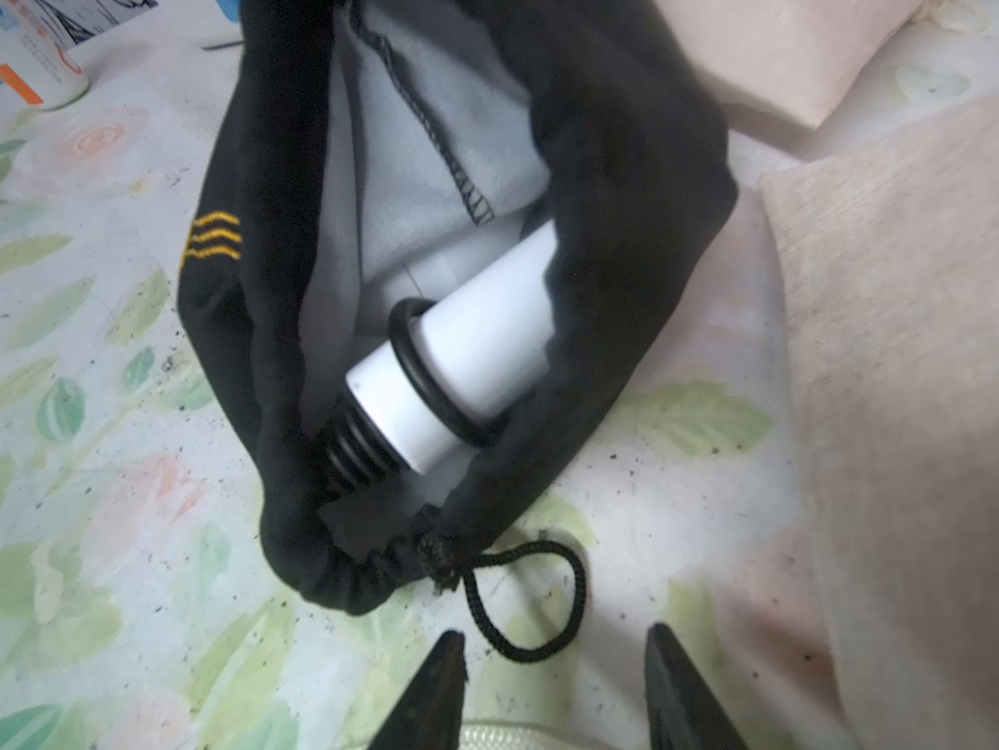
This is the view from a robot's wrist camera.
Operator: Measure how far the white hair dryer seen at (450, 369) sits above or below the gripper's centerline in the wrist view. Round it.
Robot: 5 centimeters up
